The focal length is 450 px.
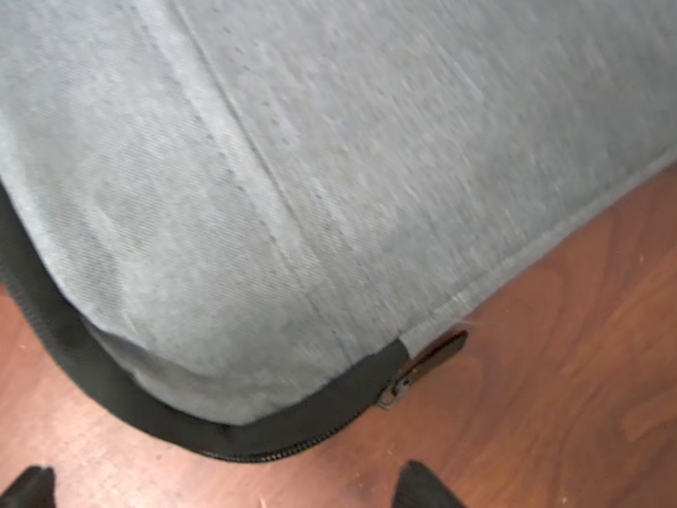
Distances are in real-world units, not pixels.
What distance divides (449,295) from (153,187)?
0.094 meters

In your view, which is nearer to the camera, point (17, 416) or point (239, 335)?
point (239, 335)

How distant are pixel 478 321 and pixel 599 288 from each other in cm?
3.8

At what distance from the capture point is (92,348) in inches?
4.90

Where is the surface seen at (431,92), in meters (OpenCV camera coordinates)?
(0.026, -0.045, 0.142)

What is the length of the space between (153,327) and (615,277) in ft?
0.484

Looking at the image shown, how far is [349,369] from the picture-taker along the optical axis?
14.1 cm

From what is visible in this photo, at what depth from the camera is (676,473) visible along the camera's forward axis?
6.42 inches

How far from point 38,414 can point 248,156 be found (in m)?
0.126

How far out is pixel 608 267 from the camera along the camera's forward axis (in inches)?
6.63

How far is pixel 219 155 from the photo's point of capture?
12.8 cm

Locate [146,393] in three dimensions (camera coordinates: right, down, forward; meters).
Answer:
(-0.059, 0.040, 0.129)

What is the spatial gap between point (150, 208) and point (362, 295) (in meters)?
0.068

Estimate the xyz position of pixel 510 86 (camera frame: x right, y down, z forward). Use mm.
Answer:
(49, -46, 147)

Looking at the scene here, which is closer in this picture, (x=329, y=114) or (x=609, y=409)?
(x=329, y=114)

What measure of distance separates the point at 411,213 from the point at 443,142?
22mm

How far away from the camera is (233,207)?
12.8 centimetres

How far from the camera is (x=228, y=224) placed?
0.418 feet

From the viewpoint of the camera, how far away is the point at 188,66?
129mm

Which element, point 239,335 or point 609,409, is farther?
point 609,409

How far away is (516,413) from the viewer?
0.162 metres
